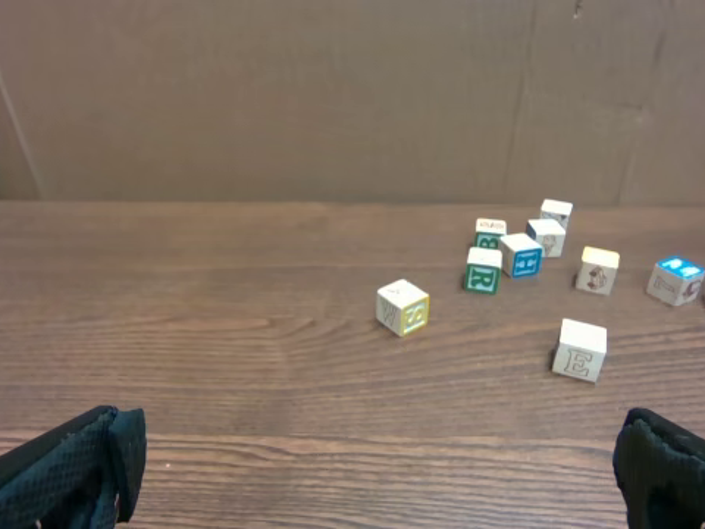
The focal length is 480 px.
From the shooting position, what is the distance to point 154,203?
2.075ft

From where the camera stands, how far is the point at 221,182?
26.07 inches

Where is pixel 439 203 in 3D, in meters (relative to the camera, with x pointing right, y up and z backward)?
(0.117, 0.082, -0.638)

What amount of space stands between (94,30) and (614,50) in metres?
0.611

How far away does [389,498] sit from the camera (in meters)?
0.262

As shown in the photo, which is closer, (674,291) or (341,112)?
(674,291)

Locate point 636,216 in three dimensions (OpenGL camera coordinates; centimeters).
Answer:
(35.2, 5.9, -58.0)

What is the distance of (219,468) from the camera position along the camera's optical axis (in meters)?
0.281

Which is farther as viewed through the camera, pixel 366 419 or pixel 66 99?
pixel 66 99

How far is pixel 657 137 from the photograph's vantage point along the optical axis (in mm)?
568

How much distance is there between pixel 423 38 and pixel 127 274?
40.9cm

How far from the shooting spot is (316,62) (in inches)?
22.31

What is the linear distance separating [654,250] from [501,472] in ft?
1.173

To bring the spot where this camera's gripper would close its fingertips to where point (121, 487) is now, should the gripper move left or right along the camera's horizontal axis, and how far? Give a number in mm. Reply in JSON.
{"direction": "left", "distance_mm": 46}

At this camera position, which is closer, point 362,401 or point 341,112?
point 362,401

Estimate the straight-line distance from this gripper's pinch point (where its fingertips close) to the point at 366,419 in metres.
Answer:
0.227

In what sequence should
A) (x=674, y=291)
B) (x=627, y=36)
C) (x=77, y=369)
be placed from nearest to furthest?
(x=77, y=369)
(x=674, y=291)
(x=627, y=36)

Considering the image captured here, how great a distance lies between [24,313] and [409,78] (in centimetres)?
46.4

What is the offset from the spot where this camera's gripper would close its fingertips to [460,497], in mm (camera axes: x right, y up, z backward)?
(59, -96, -168)

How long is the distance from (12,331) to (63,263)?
0.375 ft

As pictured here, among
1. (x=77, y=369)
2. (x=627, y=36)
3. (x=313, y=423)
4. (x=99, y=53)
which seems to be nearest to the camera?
(x=313, y=423)

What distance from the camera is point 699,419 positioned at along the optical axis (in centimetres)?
30.5

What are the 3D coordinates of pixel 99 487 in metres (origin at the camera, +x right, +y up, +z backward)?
(-0.046, -0.040, -0.086)

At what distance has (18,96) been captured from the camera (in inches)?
25.07

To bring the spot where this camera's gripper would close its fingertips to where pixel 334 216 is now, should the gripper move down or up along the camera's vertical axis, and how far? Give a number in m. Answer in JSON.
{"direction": "up", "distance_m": 0.092}

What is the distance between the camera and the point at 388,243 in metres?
0.527
